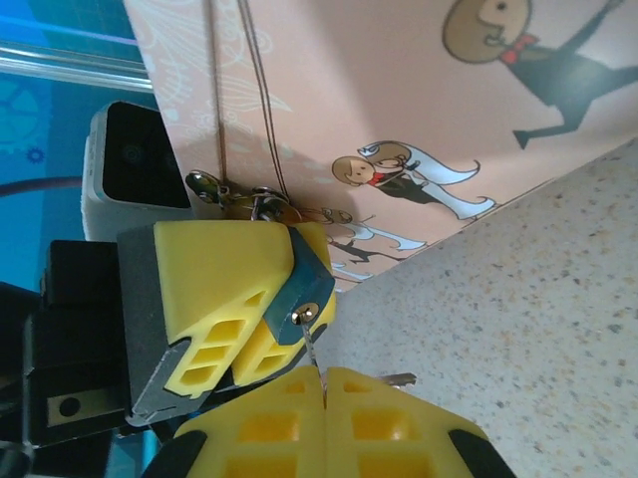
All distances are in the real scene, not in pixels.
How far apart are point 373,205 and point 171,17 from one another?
2.65 inches

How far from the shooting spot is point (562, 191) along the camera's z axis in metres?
0.158

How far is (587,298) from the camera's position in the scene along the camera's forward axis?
0.147 meters

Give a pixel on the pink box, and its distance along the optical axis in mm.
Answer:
(400, 90), 68 mm

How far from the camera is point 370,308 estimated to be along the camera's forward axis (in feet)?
1.063

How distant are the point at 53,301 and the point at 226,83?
0.340ft

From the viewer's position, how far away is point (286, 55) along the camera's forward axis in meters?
0.064

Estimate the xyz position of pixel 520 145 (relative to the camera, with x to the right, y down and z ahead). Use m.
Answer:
(0.039, -0.019, 0.076)

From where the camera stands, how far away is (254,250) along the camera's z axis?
101 millimetres

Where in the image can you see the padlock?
(302, 282)

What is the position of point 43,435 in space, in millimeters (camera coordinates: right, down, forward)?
(-88, 61, 122)

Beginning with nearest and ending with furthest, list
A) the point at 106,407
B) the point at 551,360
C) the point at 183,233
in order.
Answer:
the point at 183,233, the point at 106,407, the point at 551,360

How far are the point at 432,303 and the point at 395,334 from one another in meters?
0.053

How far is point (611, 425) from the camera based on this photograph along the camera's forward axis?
13.7 cm

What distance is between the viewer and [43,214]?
27.43 inches

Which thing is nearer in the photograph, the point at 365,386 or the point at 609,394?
the point at 365,386

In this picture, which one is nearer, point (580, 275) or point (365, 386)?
point (365, 386)

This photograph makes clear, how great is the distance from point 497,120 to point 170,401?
0.118 meters

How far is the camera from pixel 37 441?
12.1 cm

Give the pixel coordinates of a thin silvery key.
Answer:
(310, 344)
